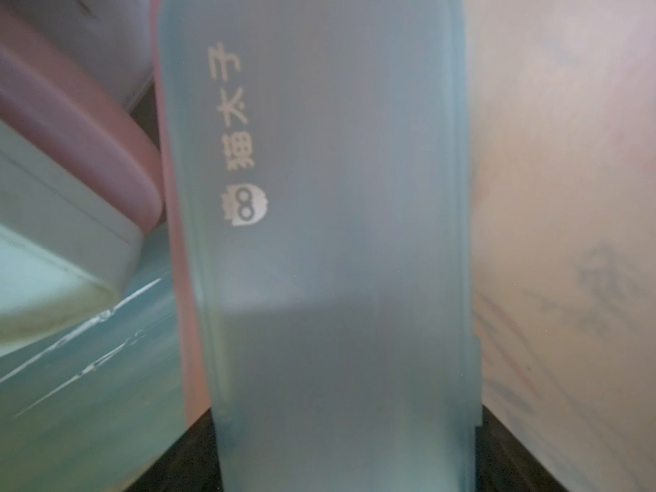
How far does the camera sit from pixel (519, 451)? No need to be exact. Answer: I'd say 7 cm.
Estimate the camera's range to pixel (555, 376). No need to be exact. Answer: Roughly 11 cm from the viewpoint.
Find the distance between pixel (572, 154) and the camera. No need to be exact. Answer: Around 12 cm.
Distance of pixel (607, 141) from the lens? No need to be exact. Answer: That's 12 cm.
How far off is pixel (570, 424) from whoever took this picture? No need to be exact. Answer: 11 cm from the camera.
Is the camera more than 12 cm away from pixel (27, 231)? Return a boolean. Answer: False
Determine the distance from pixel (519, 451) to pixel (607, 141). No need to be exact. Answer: Somewhere around 13 cm.
